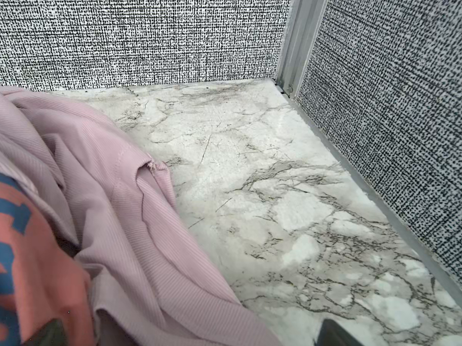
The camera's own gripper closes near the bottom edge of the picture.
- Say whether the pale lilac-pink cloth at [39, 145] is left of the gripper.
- yes
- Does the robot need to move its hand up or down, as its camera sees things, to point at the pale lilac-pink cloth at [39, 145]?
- up
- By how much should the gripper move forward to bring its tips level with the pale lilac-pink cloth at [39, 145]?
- 3.9 in
